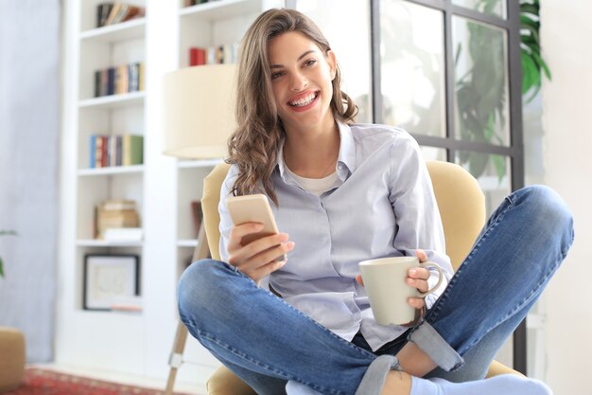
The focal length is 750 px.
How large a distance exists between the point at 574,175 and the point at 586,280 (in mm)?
400

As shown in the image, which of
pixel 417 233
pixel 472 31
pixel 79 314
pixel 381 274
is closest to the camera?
pixel 381 274

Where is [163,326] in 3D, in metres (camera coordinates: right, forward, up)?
(-0.69, 3.87, -0.66)

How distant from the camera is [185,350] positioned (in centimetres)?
370

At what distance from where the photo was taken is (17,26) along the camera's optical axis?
4.41 meters

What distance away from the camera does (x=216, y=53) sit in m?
3.82

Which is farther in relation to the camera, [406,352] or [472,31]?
[472,31]

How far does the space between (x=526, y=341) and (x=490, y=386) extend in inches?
62.1

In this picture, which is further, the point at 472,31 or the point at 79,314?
the point at 79,314

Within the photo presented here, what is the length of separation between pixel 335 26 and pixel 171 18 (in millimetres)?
1868

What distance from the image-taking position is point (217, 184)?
176 cm

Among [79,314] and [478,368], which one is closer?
[478,368]

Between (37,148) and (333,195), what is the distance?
3.24m

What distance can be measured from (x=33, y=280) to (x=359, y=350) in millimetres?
3465

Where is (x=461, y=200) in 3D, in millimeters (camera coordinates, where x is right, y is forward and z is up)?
(379, 1722, -7)

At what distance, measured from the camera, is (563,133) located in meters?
2.89

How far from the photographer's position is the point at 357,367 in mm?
1306

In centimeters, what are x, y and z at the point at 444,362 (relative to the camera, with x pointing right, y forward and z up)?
(26, 130, -28)

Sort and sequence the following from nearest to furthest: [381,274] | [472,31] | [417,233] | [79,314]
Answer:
[381,274] → [417,233] → [472,31] → [79,314]

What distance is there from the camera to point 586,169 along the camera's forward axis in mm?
2828

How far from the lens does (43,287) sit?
439 cm

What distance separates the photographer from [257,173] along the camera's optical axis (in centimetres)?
163

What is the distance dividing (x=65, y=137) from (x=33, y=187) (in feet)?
1.15
